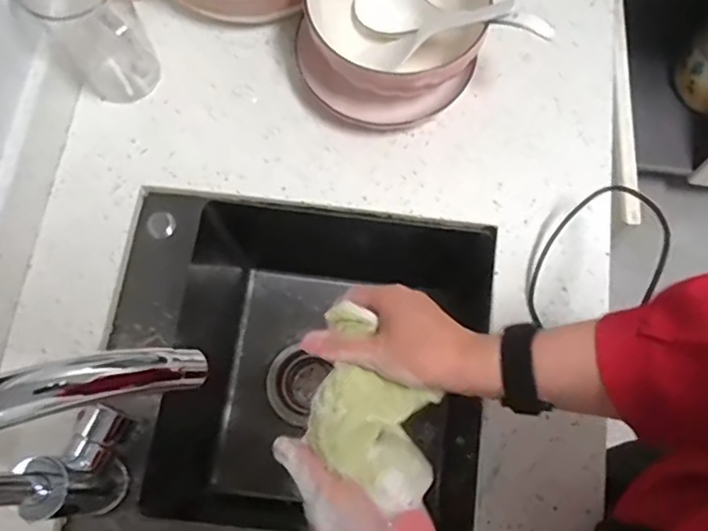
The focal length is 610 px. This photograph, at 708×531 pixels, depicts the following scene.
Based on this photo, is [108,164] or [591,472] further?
[108,164]

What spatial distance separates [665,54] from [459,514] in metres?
1.179

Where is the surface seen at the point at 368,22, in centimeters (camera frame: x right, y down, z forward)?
(1.7, -26.2, 67.9)

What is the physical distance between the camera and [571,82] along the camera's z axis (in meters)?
0.678

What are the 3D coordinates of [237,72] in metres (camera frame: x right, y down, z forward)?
(-0.122, -0.206, 0.682)

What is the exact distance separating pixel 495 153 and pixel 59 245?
17.89 inches

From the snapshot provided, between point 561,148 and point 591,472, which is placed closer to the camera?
point 591,472

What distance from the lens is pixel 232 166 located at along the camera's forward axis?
65.4cm

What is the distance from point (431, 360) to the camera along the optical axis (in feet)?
1.364

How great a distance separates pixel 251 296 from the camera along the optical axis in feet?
2.722

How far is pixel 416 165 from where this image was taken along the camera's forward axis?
65.2 cm

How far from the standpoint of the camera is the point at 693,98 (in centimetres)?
134.3

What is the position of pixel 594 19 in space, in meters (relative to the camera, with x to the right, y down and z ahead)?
(0.276, -0.281, 0.698)

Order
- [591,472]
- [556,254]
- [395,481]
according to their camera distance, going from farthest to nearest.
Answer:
[556,254], [591,472], [395,481]

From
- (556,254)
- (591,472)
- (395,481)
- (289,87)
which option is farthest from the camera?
(289,87)

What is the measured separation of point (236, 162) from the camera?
0.655m

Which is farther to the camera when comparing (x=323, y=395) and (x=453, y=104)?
(x=453, y=104)

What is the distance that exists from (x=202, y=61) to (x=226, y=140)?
103 millimetres

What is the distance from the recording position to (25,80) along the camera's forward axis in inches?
24.78

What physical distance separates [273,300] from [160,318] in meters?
0.230

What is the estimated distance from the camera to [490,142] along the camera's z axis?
2.155 feet

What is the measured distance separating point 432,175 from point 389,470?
0.334 metres

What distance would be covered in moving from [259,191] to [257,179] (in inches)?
0.49
